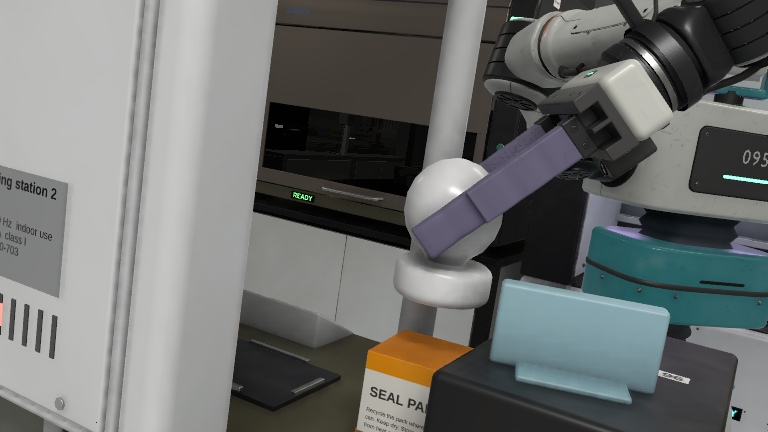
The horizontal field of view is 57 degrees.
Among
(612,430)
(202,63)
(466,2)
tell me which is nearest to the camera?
(202,63)

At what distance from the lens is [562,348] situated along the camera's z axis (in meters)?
0.45

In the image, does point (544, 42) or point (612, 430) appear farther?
point (544, 42)

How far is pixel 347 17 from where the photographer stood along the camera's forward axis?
219.7cm

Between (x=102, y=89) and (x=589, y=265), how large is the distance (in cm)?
96.1

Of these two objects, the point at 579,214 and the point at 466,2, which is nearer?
the point at 466,2

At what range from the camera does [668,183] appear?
100.5 centimetres

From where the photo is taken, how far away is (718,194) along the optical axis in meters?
1.02

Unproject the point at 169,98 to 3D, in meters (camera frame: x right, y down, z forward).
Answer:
(-0.098, -0.054, 0.322)

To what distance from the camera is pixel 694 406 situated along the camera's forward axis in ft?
1.44

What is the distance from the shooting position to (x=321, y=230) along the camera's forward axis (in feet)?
7.42

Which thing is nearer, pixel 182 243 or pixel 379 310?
pixel 182 243

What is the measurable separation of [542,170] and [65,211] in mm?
283

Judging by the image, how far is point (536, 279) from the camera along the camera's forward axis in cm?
192.9

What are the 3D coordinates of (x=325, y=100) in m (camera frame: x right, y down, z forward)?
(-0.186, -0.367, 2.239)

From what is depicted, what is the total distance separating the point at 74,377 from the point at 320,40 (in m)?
1.98

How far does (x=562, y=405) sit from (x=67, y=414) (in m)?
0.27

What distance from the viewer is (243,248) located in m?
0.37

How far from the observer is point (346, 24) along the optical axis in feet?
7.22

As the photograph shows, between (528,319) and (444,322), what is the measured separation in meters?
1.64

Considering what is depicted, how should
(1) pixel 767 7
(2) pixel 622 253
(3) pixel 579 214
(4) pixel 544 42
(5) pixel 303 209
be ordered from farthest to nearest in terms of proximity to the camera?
(5) pixel 303 209 → (3) pixel 579 214 → (2) pixel 622 253 → (4) pixel 544 42 → (1) pixel 767 7

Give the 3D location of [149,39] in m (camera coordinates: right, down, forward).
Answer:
(-0.109, -0.082, 0.329)

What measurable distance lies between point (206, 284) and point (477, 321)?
172.9 centimetres
